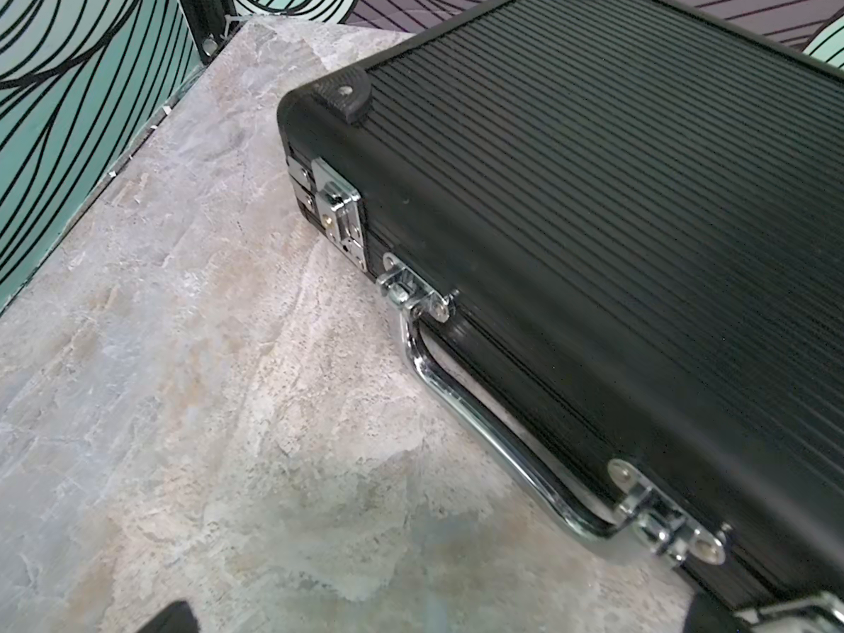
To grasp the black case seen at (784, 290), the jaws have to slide right.
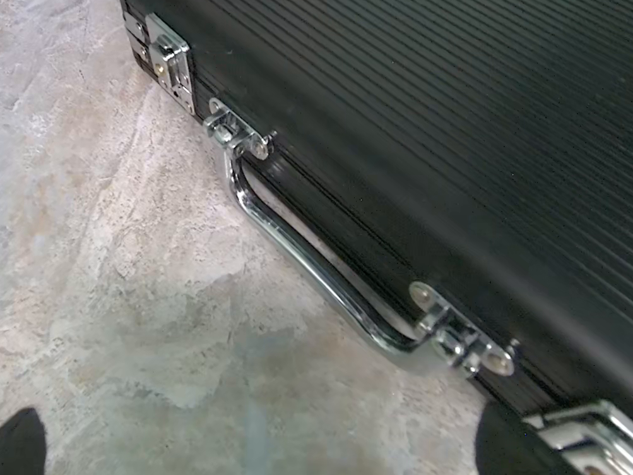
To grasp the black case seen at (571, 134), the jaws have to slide right.
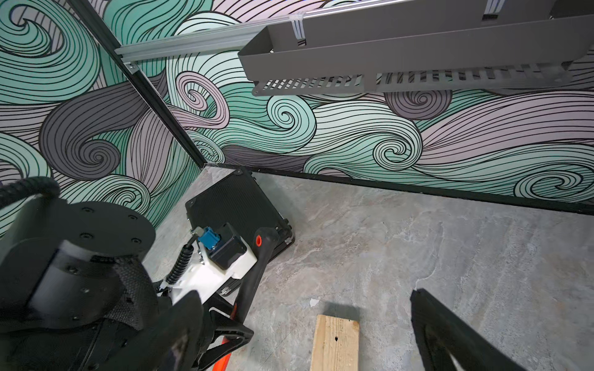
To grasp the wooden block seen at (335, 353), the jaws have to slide right.
